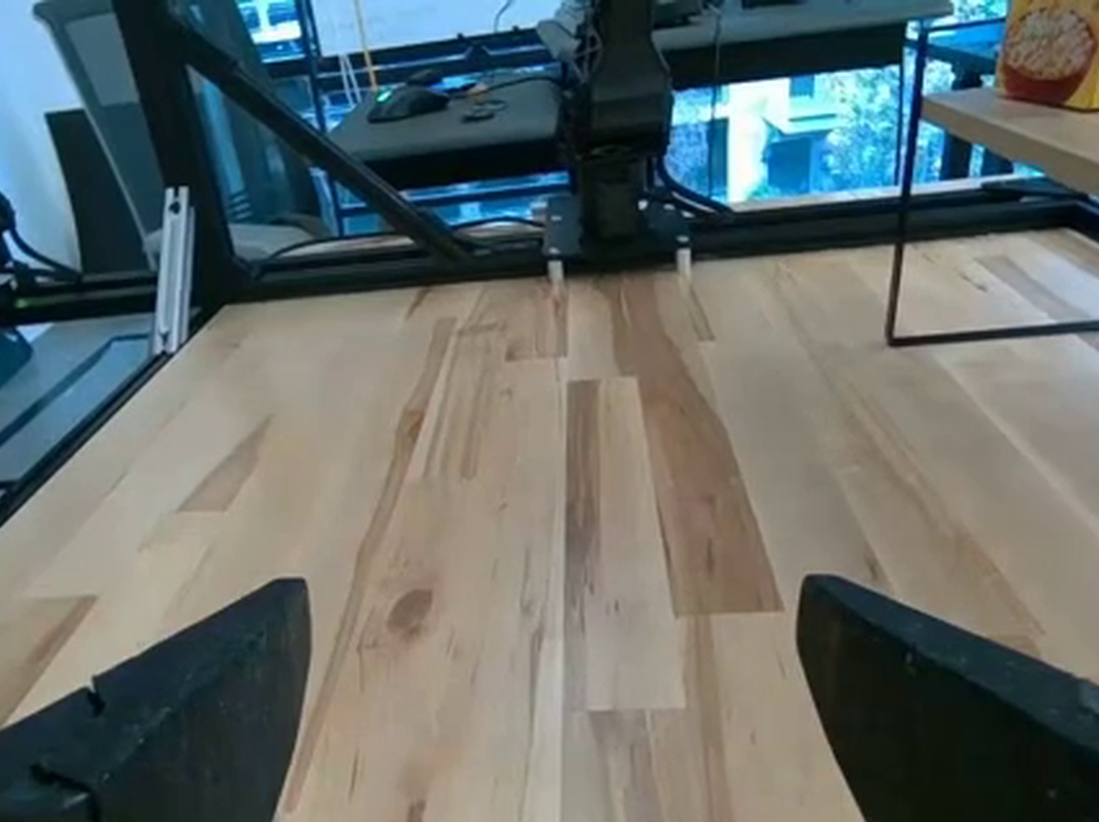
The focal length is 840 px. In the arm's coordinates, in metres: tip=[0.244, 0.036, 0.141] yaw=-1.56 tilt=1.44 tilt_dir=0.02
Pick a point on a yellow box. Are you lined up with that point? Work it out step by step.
Yellow box: pixel (1084, 60)
Spot straight below the gripper: below the image
Offset right in the image ≈ 0.258 m
Offset up in the image ≈ 0.319 m
Image right, in the arm's axes = (cos(yaw), sin(yaw)) = (cos(-1.56), sin(-1.56)) = (0.011, -1.000)
Image up, in the arm's axes = (-sin(yaw), cos(yaw)) = (1.000, 0.011)
Move = offset right * image right + offset up * image up = 0.258 * (0.011, -1.000) + 0.319 * (1.000, 0.011) = (0.322, -0.254) m
New position = tip + move = (0.244, 0.036) + (0.322, -0.254) = (0.566, -0.218) m
Length of the move = sqrt(0.322^2 + (-0.254)^2) = 0.410 m
Lined up (within 0.02 m)? 0.410 >= 0.02, so no
